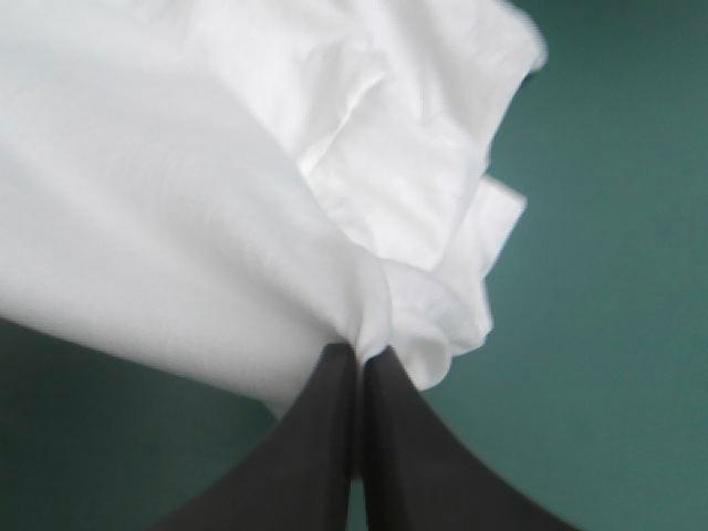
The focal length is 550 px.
Question: What's the depth to the spot at pixel (551, 470)?
Answer: That's 250 mm.

Question: i need the depth for the spot at pixel (601, 387)
Answer: Roughly 262 mm from the viewpoint.

Question: Of the spot at pixel (540, 37) and the spot at pixel (440, 495), which one is farther from the camera?
Answer: The spot at pixel (540, 37), I'd say.

Question: What's the camera depth reading for the spot at pixel (635, 176)?
Answer: It's 297 mm away.

Question: Say which is more distant from the camera: the spot at pixel (664, 74) or the spot at pixel (316, 485).
Answer: The spot at pixel (664, 74), by depth.

